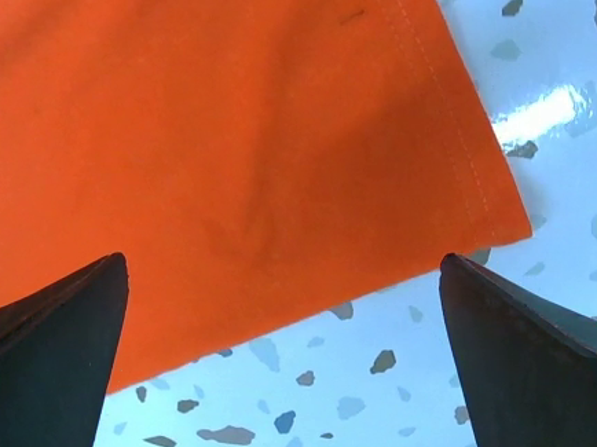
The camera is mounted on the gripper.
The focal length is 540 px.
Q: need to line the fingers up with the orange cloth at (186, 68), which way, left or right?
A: left
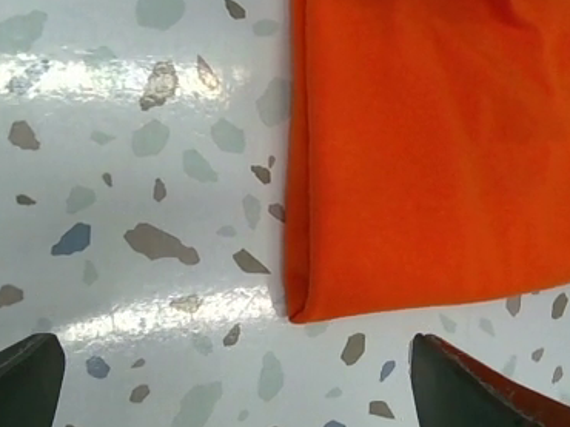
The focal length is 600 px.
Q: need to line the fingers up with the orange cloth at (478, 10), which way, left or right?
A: right
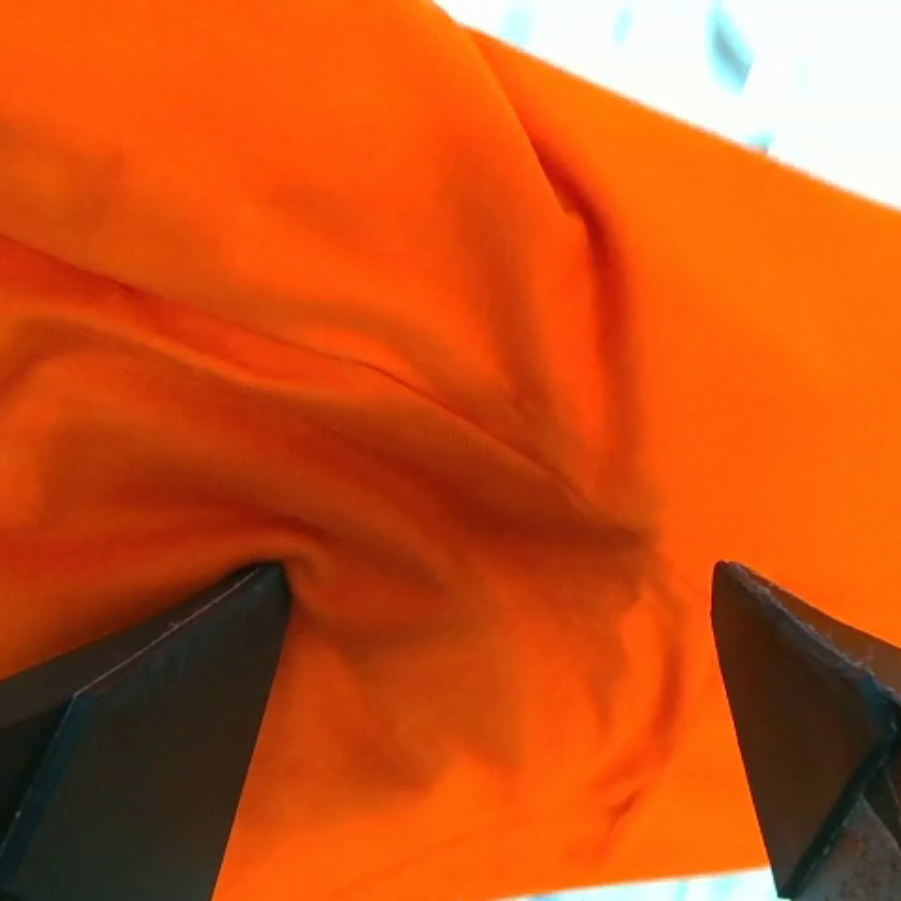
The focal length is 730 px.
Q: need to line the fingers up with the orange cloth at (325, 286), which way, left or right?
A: left
